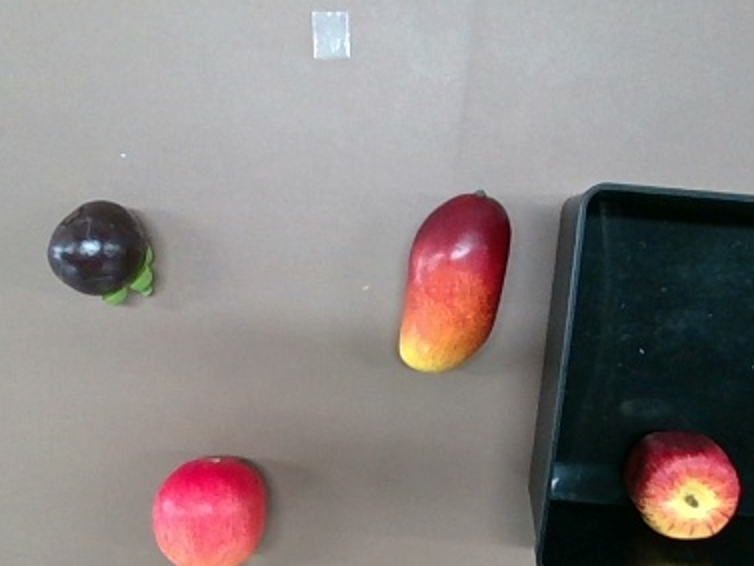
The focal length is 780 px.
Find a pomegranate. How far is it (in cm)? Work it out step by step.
Pixel: (213, 503)
Edges: (168, 558), (255, 470)
Size in the image = √((255 − 168)² + (558 − 470)²) = 124 px
Actual size ≈ 8.2 cm
Distance from the camera = focal length × actual size ÷ size in the image = 780 × 8.2 ÷ 124 = 51.6 cm
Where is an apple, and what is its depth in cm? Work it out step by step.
Pixel: (681, 479)
Edges: (627, 485), (739, 485)
Size in the image = 739 − 627 = 112 px
Actual size ≈ 7.0 cm
Distance from the camera = focal length × actual size ÷ size in the image = 780 × 7.0 ÷ 112 = 48.8 cm
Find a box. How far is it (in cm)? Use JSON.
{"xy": [703, 317], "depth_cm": 54.1}
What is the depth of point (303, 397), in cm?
55.9
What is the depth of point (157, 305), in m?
0.548
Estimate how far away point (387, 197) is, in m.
0.527
